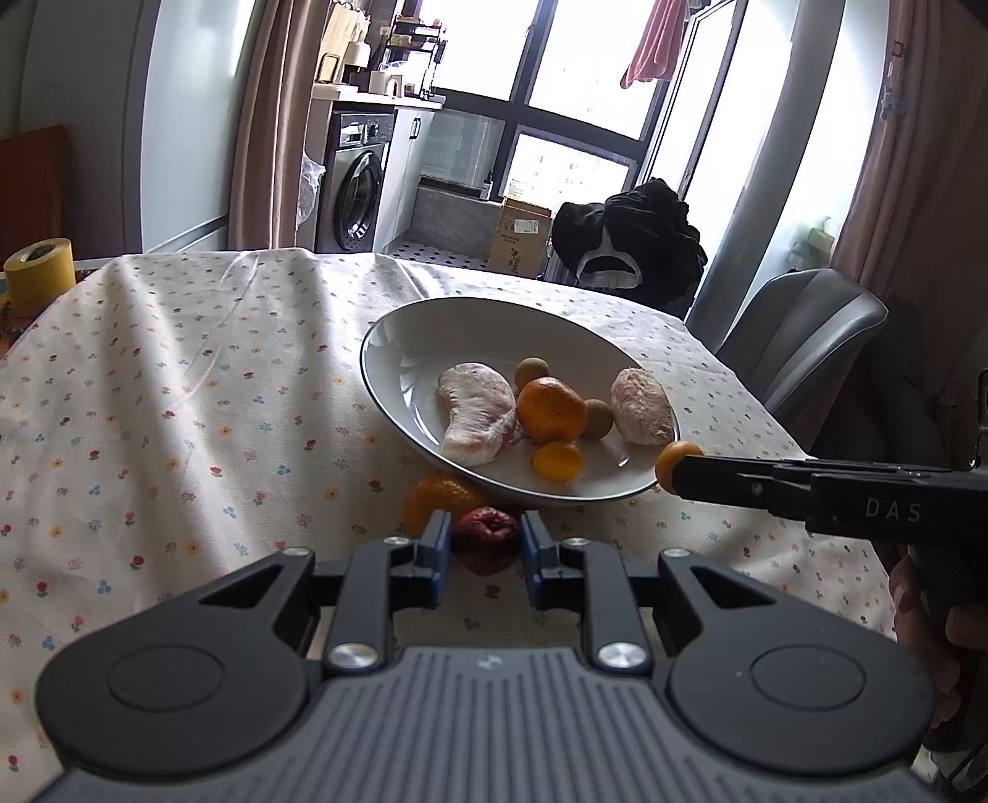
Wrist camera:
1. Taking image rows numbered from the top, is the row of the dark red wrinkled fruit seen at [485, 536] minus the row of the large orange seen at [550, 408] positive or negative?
positive
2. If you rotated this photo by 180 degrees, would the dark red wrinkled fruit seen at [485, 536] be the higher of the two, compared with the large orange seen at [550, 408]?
yes
